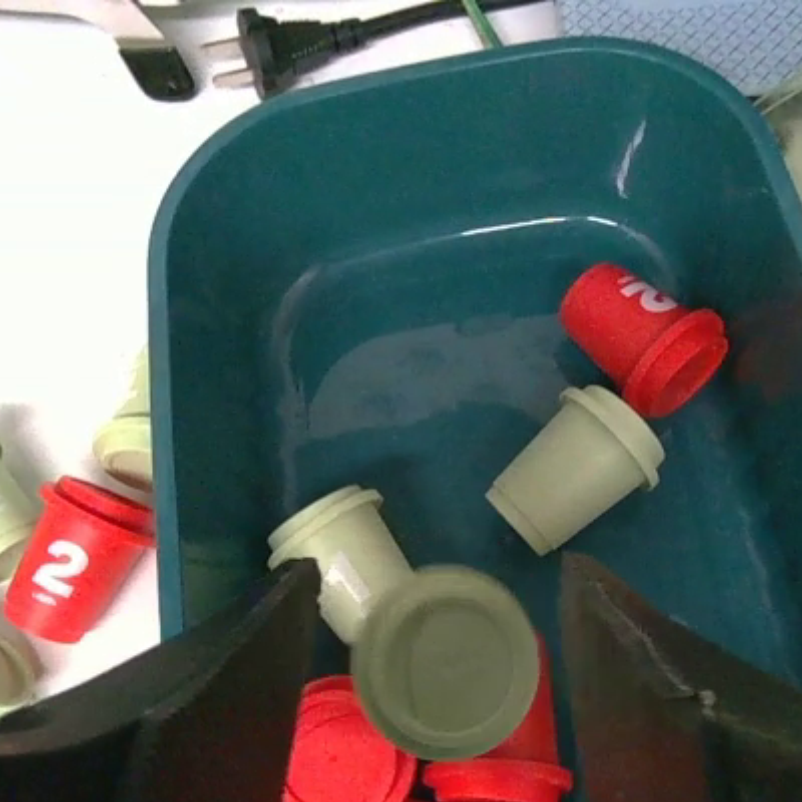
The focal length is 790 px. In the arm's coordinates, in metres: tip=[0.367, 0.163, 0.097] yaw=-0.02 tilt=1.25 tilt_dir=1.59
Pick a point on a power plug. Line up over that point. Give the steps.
Power plug: pixel (263, 31)
Going straight down, the gripper lands at: (455, 654)
Gap right in the image: about -0.064 m
Gap up in the image: about 0.219 m
Image right, in the arm's axes = (cos(yaw), sin(yaw)) = (cos(-0.02), sin(-0.02)) = (1.000, -0.020)
Image up, in the arm's axes = (-sin(yaw), cos(yaw)) = (0.020, 1.000)
Move = gap right * image right + gap up * image up = -0.064 * (1.000, -0.020) + 0.219 * (0.020, 1.000) = (-0.060, 0.220) m
Target = tip + move = (0.367, 0.163) + (-0.060, 0.220) = (0.307, 0.383) m
Distance to move = sqrt((-0.060)^2 + 0.220^2) = 0.228 m
Lined up to begin with (within 0.02 m)? 0.228 >= 0.02, so no
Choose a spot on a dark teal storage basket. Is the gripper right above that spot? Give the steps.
Dark teal storage basket: pixel (195, 263)
Going straight down, the gripper lands at: (455, 654)
Gap right in the image: about -0.066 m
Gap up in the image: about 0.099 m
Image right, in the arm's axes = (cos(yaw), sin(yaw)) = (cos(-0.02), sin(-0.02)) = (1.000, -0.020)
Image up, in the arm's axes = (-sin(yaw), cos(yaw)) = (0.020, 1.000)
Move = gap right * image right + gap up * image up = -0.066 * (1.000, -0.020) + 0.099 * (0.020, 1.000) = (-0.064, 0.100) m
Target = tip + move = (0.367, 0.163) + (-0.064, 0.100) = (0.303, 0.263) m
Distance to move = sqrt((-0.064)^2 + 0.100^2) = 0.119 m
Lined up (within 0.02 m)? 0.119 >= 0.02, so no
